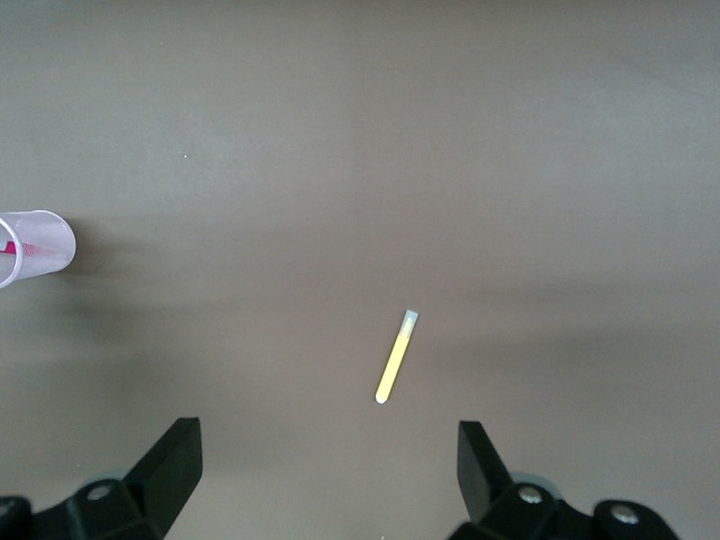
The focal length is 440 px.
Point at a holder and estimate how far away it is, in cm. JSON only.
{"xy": [35, 244], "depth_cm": 49.1}
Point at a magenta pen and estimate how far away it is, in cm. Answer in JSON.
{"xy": [9, 249], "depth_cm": 50.9}
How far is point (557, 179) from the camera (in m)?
0.540
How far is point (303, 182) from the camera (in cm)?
54.9
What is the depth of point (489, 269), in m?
0.561
